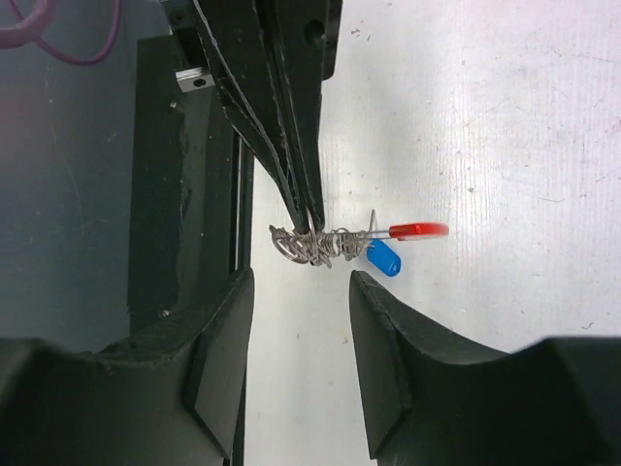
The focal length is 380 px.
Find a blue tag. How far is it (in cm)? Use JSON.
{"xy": [380, 254], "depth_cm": 37.4}
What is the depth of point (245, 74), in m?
0.138
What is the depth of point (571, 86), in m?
0.339
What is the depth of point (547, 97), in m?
0.344
